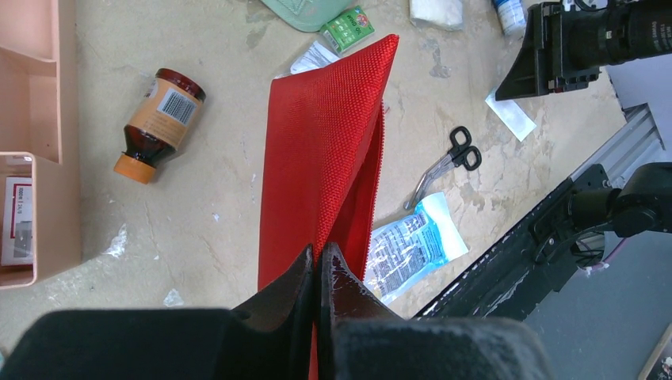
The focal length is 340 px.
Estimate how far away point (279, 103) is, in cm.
16.7
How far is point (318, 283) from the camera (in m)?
0.109
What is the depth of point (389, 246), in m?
0.390
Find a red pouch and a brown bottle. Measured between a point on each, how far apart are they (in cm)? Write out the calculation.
Red pouch: at (322, 157), depth ≈ 13.8 cm
Brown bottle: at (154, 130), depth ≈ 28.1 cm
Gap in the image plane ≈ 15.2 cm
Depth gap = 28.1 − 13.8 = 14.3 cm
Straight-line distance = √(gap in the image plane² + depth gap²) = √(15.2² + 14.3²) = 20.9 cm
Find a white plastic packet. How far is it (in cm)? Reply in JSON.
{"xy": [418, 241], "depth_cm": 40.1}
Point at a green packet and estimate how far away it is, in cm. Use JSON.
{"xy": [346, 31], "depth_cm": 38.4}
